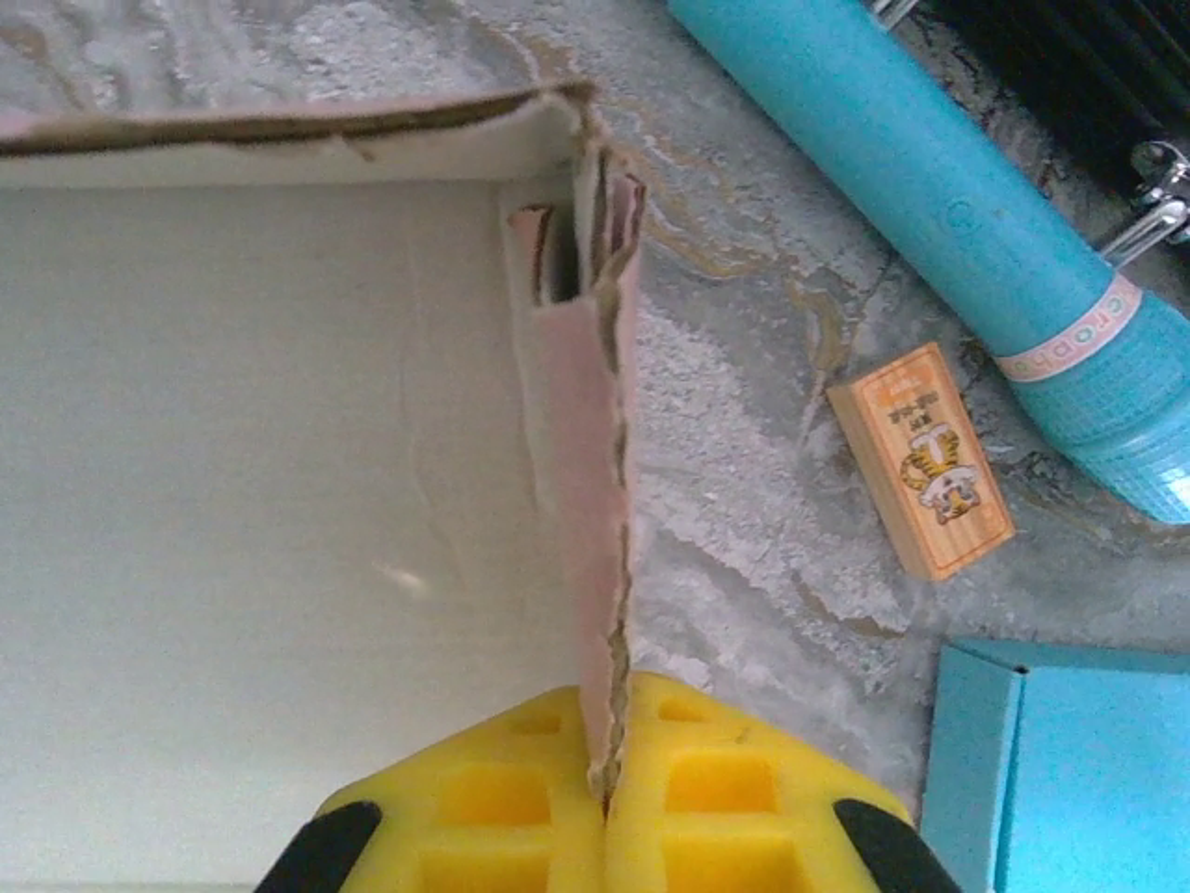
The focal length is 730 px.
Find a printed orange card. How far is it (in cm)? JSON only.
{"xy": [925, 460], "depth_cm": 19.6}
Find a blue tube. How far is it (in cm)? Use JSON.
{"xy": [930, 186], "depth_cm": 18.1}
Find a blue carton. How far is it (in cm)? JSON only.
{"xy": [1060, 763], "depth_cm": 18.3}
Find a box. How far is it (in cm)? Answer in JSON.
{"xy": [242, 466], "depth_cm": 13.5}
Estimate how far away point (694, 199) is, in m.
0.198
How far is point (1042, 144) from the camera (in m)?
0.224
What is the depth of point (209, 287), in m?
0.130
